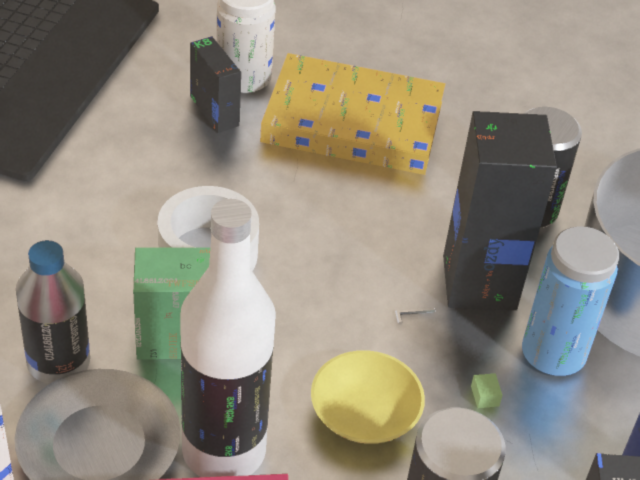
<question>How distant is the block at (486,390) from the box at (498,209)?</question>
<answer>About 0.17 m.</answer>
<question>Find the depth of the box at (498,209).</question>
<answer>I'd say 1.21 m.</answer>
<question>how far is it the point at (46,268) to the bowl at (367,396)</question>
<answer>approx 0.32 m</answer>
<question>Can you tell how far the bowl at (367,396) is from the camera?</question>
<answer>Somewhere near 1.23 m.</answer>
<question>In terms of distance from the camera, does the point at (597,300) exceed the point at (364,137)?</question>
<answer>no</answer>
<question>Find which of the point at (389,400) and the point at (181,121) lies farther from the camera.</question>
<answer>The point at (181,121), by depth.</answer>
